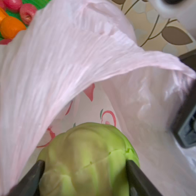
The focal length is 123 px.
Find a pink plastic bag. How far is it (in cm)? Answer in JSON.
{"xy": [62, 54], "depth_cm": 7.8}
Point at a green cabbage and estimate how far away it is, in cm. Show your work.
Position in the image: (87, 139)
Edges: (45, 164), (139, 164)
Apparent size = 139 - 45 = 94 px
Physical size ≈ 6.0 cm
Distance from the camera = focal length × physical size / apparent size = 123 × 6.0 / 94 = 7.9 cm
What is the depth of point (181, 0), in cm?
10.0
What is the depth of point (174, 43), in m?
0.490
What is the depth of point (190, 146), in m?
0.085
